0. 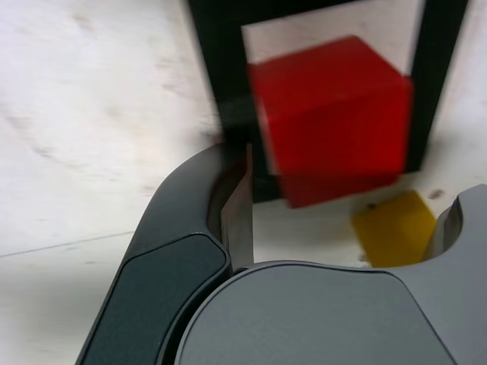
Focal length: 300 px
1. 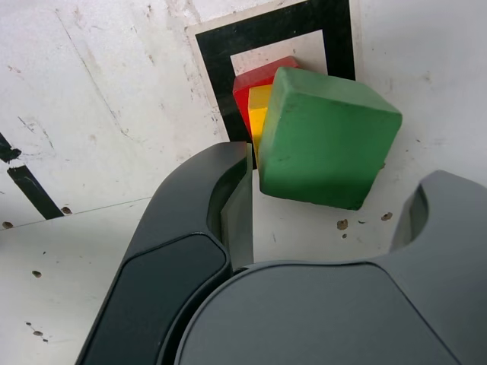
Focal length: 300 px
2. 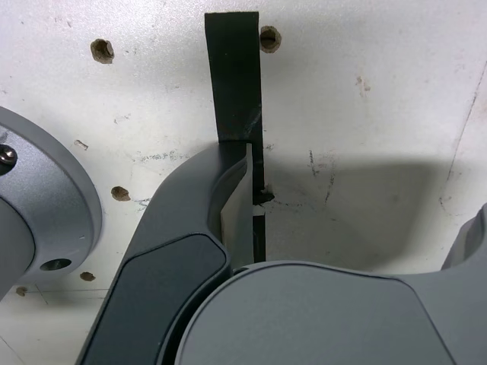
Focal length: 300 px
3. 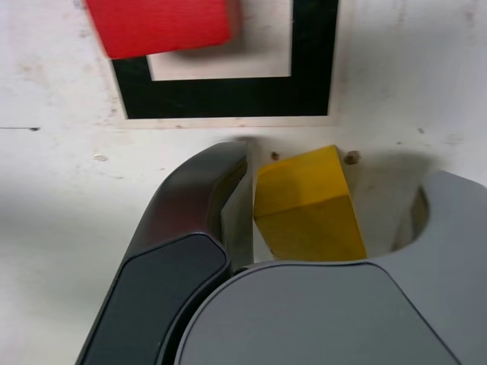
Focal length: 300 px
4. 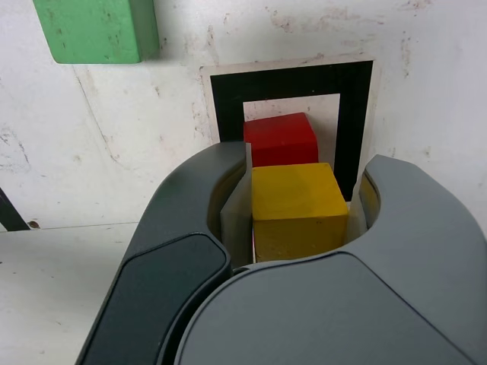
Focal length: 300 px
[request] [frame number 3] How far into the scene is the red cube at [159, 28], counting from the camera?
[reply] ~8.4 centimetres
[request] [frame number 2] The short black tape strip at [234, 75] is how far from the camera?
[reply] ~11.8 centimetres
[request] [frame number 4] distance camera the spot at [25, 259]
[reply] ~26.9 centimetres
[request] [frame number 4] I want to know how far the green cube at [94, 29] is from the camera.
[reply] ~13.1 centimetres
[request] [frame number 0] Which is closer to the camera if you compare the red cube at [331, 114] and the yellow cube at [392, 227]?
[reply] the red cube
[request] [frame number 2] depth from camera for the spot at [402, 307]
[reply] ~5.3 centimetres
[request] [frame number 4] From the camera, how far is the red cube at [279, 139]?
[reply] ~17.1 centimetres
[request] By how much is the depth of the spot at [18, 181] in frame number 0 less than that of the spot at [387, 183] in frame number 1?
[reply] 10.9 centimetres
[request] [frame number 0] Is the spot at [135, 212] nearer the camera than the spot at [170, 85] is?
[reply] no
